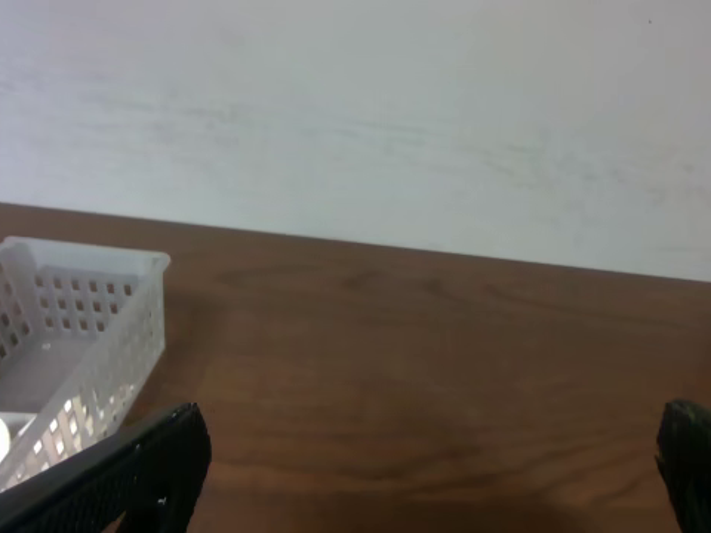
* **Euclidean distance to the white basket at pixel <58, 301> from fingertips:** 0.417 m
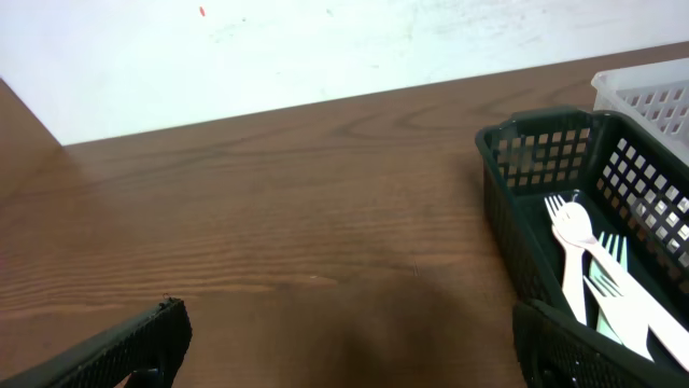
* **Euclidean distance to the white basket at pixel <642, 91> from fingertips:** 0.412 m
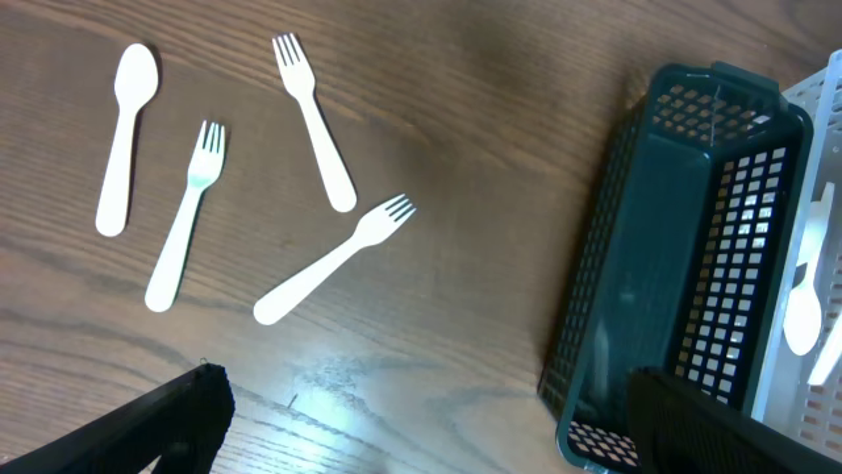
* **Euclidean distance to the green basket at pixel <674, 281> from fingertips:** 0.368 m
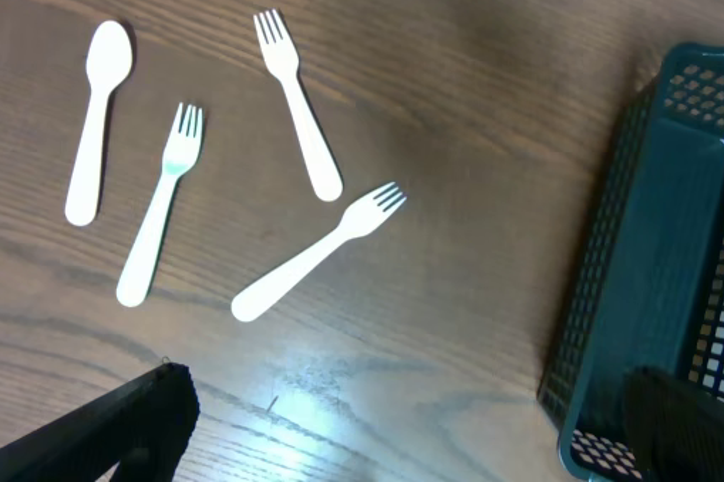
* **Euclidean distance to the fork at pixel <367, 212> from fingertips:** 0.276 m
